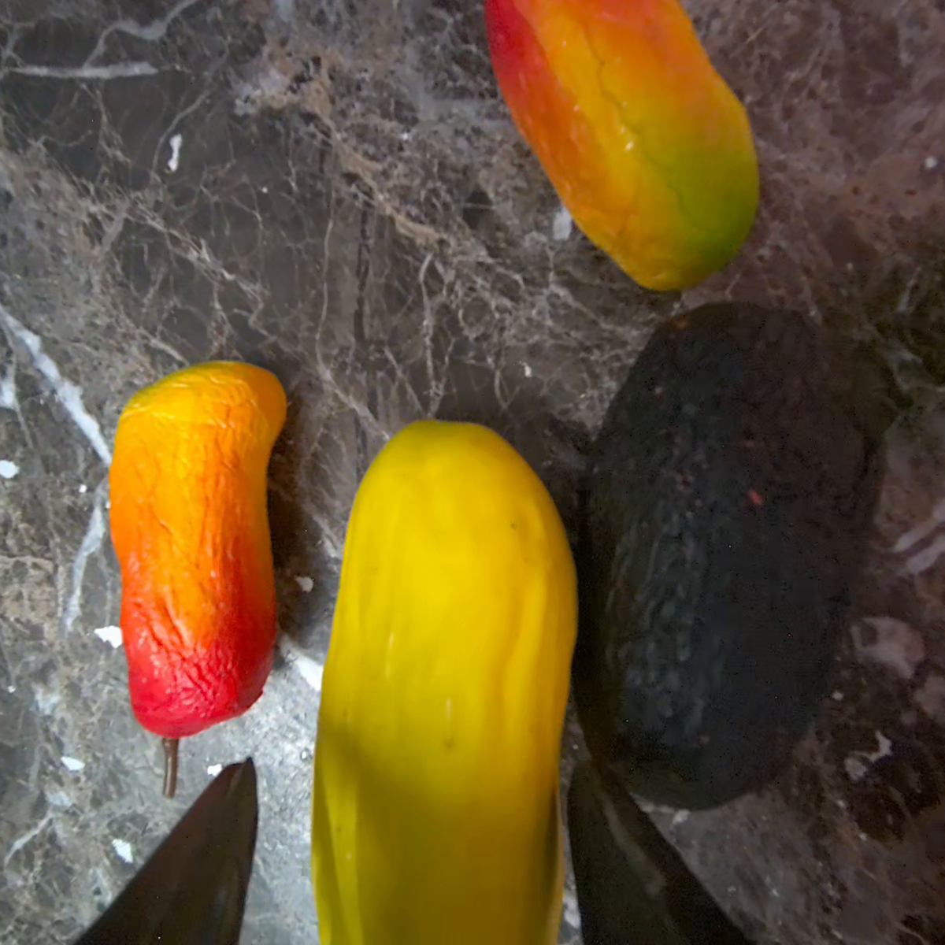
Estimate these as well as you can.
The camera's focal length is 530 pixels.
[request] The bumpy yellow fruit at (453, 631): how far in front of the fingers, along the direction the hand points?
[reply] 0.009 meters
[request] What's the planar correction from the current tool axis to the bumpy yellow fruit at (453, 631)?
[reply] 0.009 meters right, 0.025 meters up
